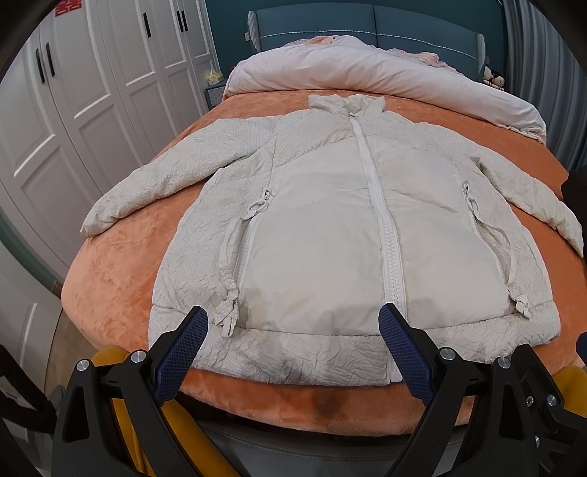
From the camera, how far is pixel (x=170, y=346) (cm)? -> It's about 7.3 cm away.
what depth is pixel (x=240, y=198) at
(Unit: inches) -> Somewhere near 12.9 in.
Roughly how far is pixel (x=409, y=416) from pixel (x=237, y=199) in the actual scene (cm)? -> Somewhere around 35.1 cm.
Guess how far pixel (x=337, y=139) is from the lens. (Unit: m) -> Close to 0.388 m.
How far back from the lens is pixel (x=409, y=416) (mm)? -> It's 151 mm away.
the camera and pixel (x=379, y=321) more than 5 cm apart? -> Yep
